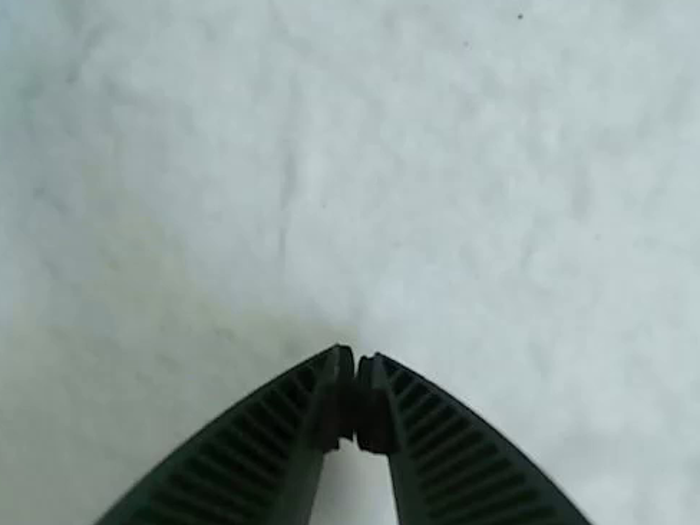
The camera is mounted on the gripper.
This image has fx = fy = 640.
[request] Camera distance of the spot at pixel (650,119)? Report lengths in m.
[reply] 0.168
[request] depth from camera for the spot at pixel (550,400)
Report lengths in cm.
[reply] 16.2
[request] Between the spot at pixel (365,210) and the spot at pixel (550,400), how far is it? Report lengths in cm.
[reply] 6.8
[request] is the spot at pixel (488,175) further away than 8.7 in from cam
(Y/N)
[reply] N
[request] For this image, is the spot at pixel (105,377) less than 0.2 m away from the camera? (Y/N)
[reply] Y
